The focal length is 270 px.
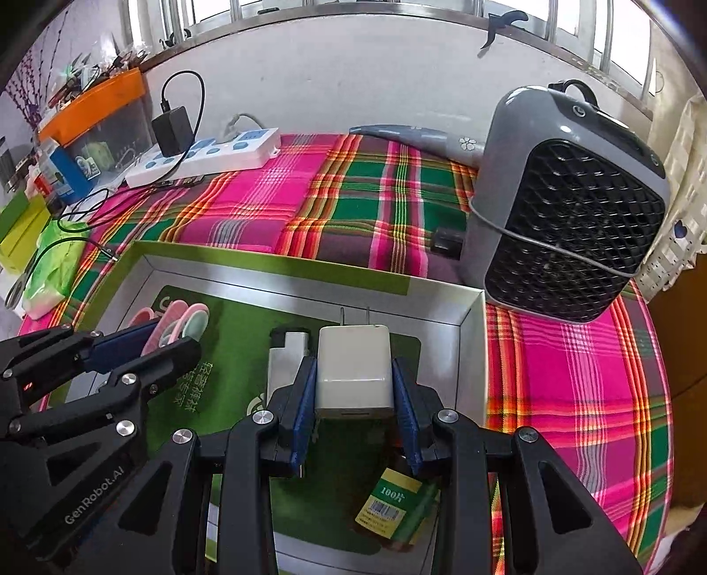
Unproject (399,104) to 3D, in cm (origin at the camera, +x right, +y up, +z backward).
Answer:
(8.1, 32.7, -37.4)

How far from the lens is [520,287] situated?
127 millimetres

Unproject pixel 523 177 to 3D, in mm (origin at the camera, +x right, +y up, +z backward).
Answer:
(71, 49, -89)

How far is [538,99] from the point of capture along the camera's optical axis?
68mm

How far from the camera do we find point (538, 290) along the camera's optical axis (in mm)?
123

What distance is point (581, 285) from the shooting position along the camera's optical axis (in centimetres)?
10.9

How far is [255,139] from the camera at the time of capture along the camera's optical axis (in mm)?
273

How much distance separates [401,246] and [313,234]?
0.202ft

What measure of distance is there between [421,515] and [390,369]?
6.2cm

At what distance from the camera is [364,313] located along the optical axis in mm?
153

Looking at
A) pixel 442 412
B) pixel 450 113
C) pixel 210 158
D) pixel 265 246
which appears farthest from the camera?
pixel 450 113

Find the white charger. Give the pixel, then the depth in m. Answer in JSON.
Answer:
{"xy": [354, 371], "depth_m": 0.109}

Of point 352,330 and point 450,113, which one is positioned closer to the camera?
point 352,330

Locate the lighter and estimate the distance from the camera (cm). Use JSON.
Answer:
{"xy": [287, 358], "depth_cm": 12.8}

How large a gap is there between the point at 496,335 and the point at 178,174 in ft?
1.263

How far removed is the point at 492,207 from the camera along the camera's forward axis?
109mm

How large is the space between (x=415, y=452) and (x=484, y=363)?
0.170 ft

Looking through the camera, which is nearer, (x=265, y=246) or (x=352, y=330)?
(x=352, y=330)

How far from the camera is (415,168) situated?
0.858 feet
